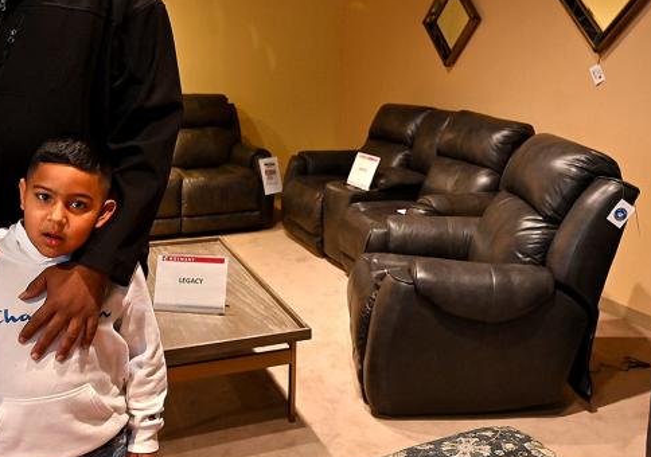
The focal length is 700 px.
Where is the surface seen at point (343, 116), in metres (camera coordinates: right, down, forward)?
(0.16, -0.97, 6.00)

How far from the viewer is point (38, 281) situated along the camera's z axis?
1.16 meters

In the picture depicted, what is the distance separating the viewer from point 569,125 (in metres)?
3.67

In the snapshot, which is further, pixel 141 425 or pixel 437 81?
pixel 437 81

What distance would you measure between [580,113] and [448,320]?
1.77m

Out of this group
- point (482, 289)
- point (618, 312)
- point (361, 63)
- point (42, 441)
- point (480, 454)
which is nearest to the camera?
point (42, 441)

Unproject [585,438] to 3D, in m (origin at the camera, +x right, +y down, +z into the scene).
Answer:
(0.90, 0.73, 2.40)

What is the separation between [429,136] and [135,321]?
10.5 ft

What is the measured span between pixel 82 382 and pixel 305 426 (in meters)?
1.33

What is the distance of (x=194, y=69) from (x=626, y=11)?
11.0 feet

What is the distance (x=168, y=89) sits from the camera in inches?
48.4

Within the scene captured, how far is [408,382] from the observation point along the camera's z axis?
2430 millimetres

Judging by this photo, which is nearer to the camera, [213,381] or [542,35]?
[213,381]

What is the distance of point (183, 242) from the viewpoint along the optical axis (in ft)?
10.7

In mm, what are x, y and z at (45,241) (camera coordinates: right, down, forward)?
(-454, 20, 1150)

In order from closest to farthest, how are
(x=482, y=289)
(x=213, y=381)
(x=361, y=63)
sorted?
(x=482, y=289), (x=213, y=381), (x=361, y=63)

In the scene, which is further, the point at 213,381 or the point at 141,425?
the point at 213,381

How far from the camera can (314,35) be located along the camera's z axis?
5844mm

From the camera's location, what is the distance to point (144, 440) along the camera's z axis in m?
1.32

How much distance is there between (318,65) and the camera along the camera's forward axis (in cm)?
592

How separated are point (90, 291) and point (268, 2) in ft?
15.9

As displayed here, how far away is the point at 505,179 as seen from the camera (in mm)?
3168

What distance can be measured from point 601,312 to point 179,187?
2701 millimetres
